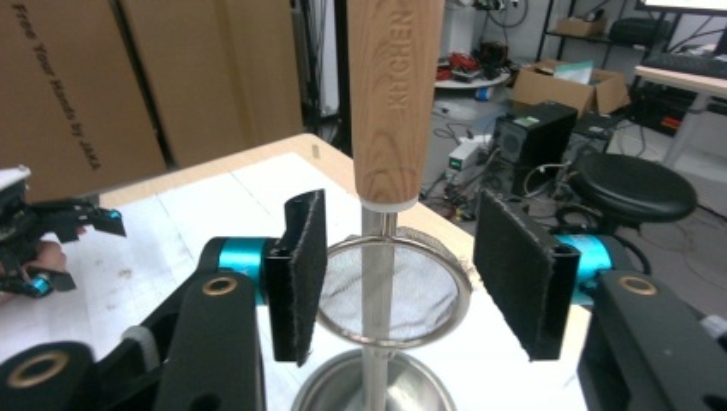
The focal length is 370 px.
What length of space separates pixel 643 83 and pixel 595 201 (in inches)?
81.44

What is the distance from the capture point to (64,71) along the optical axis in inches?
63.04

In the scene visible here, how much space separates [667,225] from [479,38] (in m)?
2.350

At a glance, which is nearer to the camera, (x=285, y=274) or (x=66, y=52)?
(x=285, y=274)

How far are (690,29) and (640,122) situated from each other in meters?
0.600

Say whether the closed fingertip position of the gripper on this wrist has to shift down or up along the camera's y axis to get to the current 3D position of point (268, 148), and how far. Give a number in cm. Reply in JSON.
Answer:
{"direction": "up", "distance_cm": 13.6}

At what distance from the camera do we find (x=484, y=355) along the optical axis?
0.376 metres

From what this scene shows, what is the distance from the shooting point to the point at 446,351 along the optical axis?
38.0 cm

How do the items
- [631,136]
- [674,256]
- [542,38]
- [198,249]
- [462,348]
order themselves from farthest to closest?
[542,38]
[631,136]
[674,256]
[198,249]
[462,348]

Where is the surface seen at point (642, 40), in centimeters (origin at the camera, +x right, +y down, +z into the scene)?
(178.9, -106.5, 235.8)

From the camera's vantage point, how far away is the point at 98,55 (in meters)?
1.645

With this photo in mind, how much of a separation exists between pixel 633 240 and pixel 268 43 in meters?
1.941

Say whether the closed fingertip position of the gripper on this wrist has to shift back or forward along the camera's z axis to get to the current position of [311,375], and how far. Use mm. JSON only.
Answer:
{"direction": "forward", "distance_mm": 246}

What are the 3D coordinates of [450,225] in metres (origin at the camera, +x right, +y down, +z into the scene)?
(0.135, 0.029, 0.572)

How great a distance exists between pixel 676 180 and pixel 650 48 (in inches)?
72.70

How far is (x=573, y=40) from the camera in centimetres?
286.9

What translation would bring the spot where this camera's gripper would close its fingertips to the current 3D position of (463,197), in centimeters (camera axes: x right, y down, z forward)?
(48.0, -5.1, 168.0)

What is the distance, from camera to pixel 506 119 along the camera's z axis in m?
1.653

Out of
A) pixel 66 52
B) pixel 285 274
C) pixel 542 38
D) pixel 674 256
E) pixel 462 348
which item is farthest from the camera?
pixel 542 38

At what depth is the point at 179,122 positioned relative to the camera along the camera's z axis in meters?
1.879

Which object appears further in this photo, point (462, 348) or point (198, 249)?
point (198, 249)

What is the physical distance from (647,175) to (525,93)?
1652 millimetres

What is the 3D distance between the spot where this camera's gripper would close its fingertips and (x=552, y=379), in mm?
335

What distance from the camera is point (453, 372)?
1.185 feet

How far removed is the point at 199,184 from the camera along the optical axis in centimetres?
66.6

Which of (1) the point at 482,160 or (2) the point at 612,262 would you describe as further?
(1) the point at 482,160

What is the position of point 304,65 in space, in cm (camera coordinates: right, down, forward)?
(-34.3, -83.5, 220.0)
